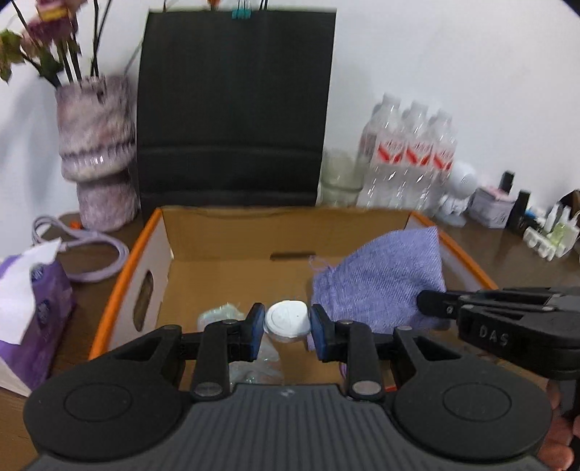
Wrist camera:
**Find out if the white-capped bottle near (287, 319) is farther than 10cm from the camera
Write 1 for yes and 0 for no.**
1

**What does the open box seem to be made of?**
Brown cardboard

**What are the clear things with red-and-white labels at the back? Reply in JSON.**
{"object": "plastic bottles"}

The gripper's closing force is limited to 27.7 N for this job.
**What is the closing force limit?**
The closing force limit is 27.7 N.

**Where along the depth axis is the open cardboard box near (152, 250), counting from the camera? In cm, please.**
Roughly 25cm

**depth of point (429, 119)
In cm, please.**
Roughly 45cm

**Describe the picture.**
A black gripper reaches towards an open cardboard box holding a purple cloth-like item and a clear plastic item, on a brown table with bottles, a vase and other things around it.

